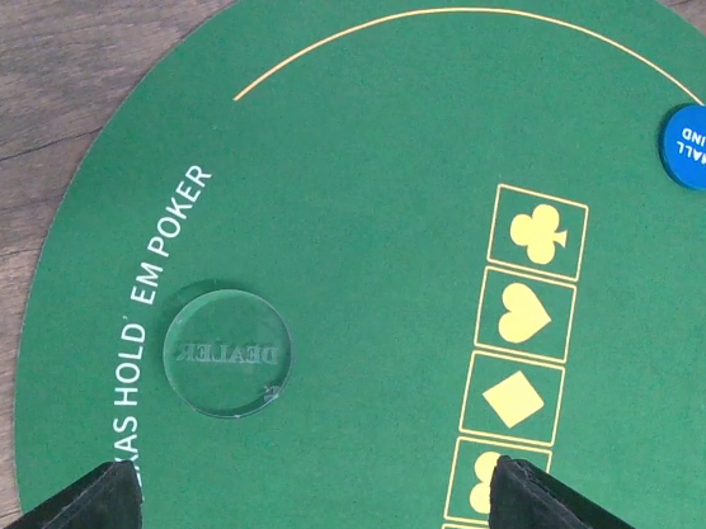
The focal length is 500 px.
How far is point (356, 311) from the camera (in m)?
0.251
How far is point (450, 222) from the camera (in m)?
0.261
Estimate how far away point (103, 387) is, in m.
0.229
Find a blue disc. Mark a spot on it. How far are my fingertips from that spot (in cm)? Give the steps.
Where the fingertips would meet: pixel (315, 489), depth ≈ 9.5 cm
Blue disc: pixel (686, 142), depth ≈ 28.4 cm
Forward = object depth − fingertip depth = 28.4 − 9.5 = 18.9 cm
Right of the fingertips ≈ 21.5 cm
Down from the fingertips ≈ -13.1 cm
Distance = √(forward² + right² + down²) = √(18.9² + 21.5² + (-13.1)²) = 31.5 cm
